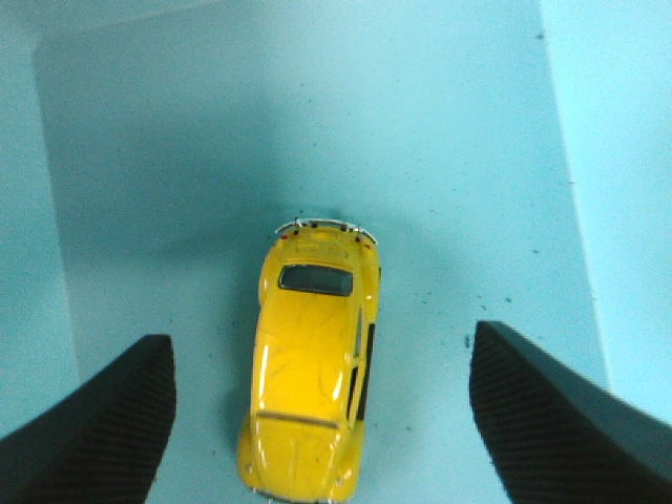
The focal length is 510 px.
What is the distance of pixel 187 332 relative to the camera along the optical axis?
8.74 inches

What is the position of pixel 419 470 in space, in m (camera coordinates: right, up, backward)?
(0.034, -0.099, -0.211)

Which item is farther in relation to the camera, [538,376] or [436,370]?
[436,370]

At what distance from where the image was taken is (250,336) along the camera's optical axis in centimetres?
22.0

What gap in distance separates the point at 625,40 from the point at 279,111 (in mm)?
147

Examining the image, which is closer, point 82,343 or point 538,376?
point 538,376

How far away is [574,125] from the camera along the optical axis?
0.705ft

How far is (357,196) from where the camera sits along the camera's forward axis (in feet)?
0.719

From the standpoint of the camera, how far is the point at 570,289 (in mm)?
210

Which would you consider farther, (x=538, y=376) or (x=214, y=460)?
(x=214, y=460)

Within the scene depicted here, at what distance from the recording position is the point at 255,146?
0.224m

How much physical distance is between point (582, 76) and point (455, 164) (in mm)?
64

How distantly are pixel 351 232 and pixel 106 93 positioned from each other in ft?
0.412

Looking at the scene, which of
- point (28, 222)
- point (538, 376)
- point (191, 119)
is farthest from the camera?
point (191, 119)

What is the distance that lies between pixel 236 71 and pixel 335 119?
48 mm

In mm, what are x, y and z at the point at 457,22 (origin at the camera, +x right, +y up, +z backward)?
(51, 87, -218)

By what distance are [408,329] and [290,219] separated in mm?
68

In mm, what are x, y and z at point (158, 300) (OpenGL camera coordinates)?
(-77, -31, -224)

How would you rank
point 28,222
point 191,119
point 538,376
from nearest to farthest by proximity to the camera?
1. point 538,376
2. point 28,222
3. point 191,119

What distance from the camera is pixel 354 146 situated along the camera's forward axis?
220 mm

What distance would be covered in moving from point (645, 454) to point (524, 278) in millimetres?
154

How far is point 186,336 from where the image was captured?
0.728 feet

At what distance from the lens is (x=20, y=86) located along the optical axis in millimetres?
215
